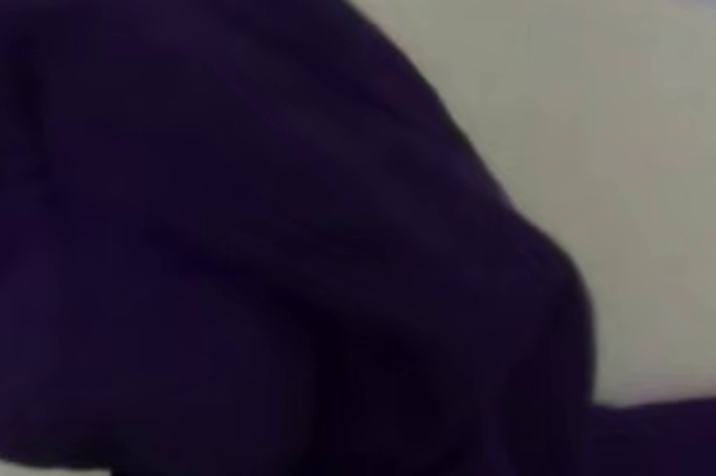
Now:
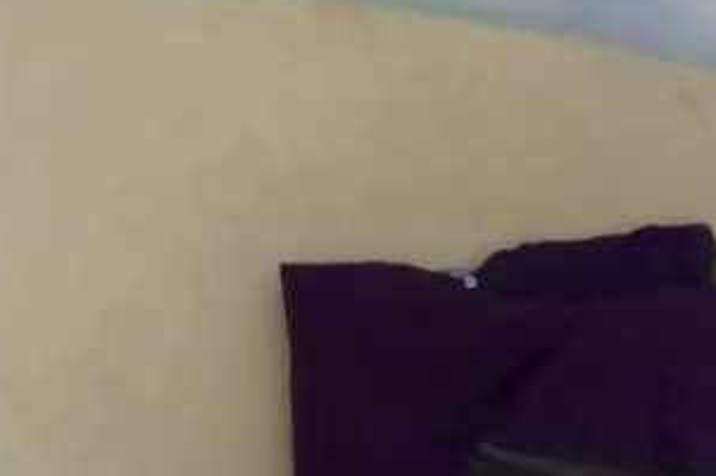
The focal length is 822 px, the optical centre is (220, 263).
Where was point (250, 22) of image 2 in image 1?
[690, 35]
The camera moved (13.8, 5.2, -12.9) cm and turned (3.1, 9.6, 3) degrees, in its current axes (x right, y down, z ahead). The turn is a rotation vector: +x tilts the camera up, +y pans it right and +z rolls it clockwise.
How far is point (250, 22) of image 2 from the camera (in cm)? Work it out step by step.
Match in image 1: (690, 35)
Lens distortion: too large to triangulate
Estimated depth ~ 49.6 cm
